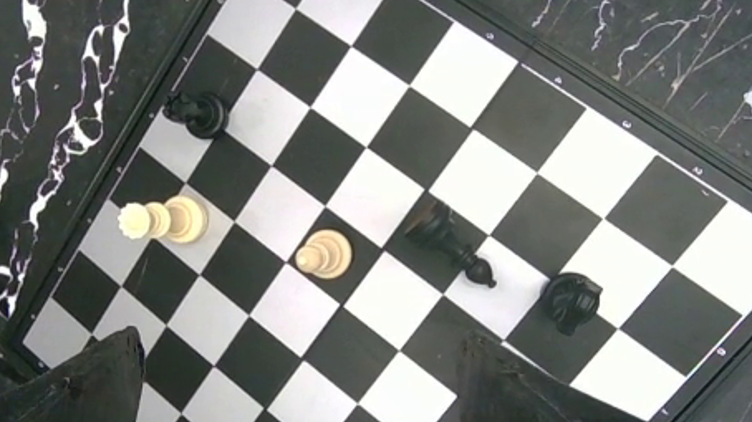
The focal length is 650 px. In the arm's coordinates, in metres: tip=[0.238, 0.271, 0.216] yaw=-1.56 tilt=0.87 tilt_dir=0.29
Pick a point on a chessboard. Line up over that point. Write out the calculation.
Chessboard: at (484, 172)
Spot straight below the gripper: (413, 288)
Gap right in the image ~ 0.033 m
Gap up in the image ~ 0.056 m
Image right, in the arm's axes = (cos(yaw), sin(yaw)) = (cos(-1.56), sin(-1.56)) = (0.011, -1.000)
Image up, in the arm's axes = (-sin(yaw), cos(yaw)) = (1.000, 0.011)
Move = gap right * image right + gap up * image up = 0.033 * (0.011, -1.000) + 0.056 * (1.000, 0.011) = (0.056, -0.032) m
New position = tip + move = (0.238, 0.271) + (0.056, -0.032) = (0.294, 0.239) m
Length of the move = sqrt(0.056**2 + (-0.032)**2) = 0.064 m
Lined up to begin with (within 0.02 m)? 0.064 >= 0.02, so no
